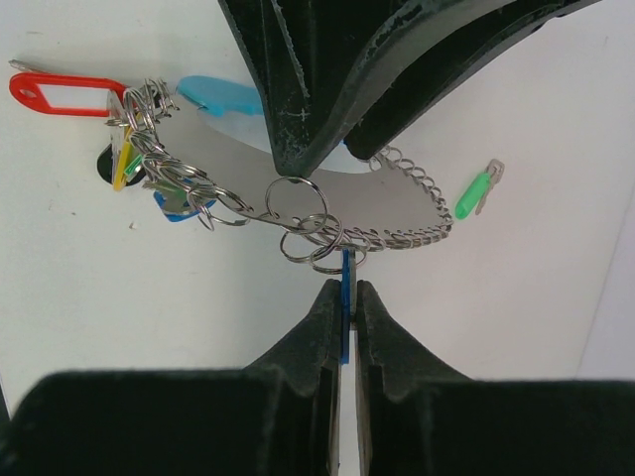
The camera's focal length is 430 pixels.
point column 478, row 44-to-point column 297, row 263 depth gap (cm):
19
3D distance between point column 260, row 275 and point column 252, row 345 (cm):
5
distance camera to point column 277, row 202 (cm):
16
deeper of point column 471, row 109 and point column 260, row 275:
point column 471, row 109
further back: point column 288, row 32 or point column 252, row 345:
point column 252, row 345
